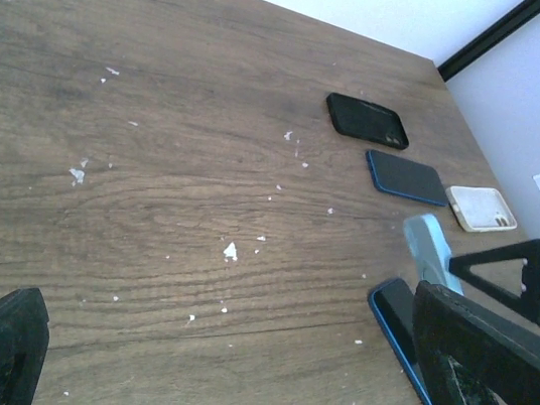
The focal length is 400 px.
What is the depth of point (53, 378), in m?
0.28
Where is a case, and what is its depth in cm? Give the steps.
Location: (430, 249)
Edge pixels: (416, 262), (450, 251)
Span in the image = √((450 - 416)² + (262 - 251)²) = 36 px
True span ≈ 3.4 cm
Depth = focal length × true span / span in the image = 400 × 3.4 / 36 = 37.8 cm
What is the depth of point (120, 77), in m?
0.44
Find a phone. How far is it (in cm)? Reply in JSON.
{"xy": [395, 319], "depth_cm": 44.5}
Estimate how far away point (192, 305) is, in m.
0.35
